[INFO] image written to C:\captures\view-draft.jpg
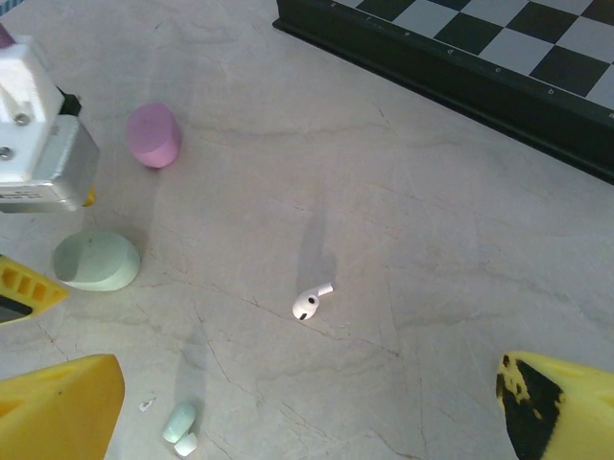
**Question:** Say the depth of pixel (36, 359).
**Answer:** 10.2 inches

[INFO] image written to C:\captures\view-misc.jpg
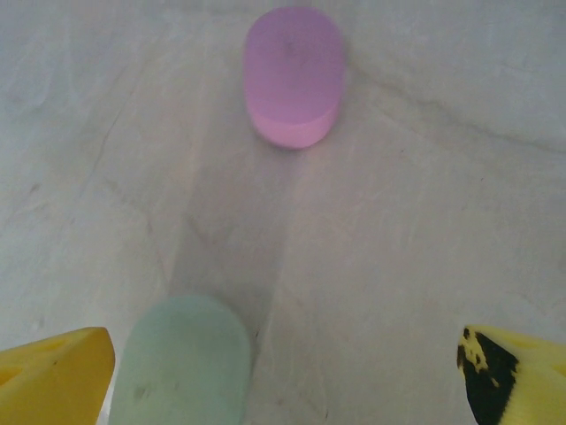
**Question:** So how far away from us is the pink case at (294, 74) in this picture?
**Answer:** 5.3 inches

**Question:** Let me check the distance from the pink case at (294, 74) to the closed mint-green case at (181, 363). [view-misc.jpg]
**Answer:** 4.7 inches

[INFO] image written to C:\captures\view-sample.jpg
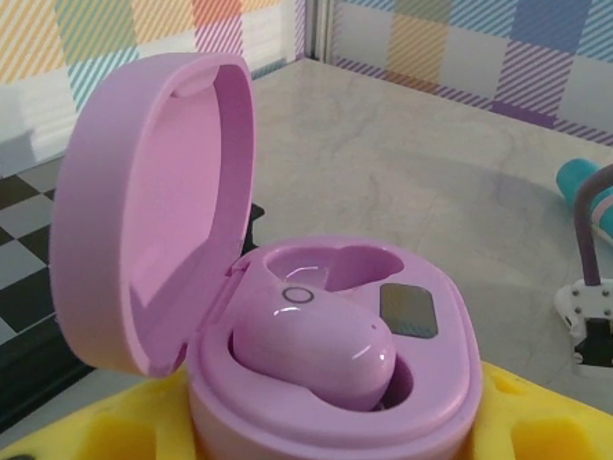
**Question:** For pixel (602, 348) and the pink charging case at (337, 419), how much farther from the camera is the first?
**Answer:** 8.2 inches

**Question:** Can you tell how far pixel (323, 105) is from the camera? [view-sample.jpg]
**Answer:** 26.5 inches

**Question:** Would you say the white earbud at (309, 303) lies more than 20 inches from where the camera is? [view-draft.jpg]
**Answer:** no

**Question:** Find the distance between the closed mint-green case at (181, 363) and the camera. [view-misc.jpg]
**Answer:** 5.1 inches

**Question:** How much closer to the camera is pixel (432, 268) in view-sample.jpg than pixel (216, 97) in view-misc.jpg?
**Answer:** 2.6 inches

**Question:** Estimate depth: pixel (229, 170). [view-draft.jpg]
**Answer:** 12.4 inches

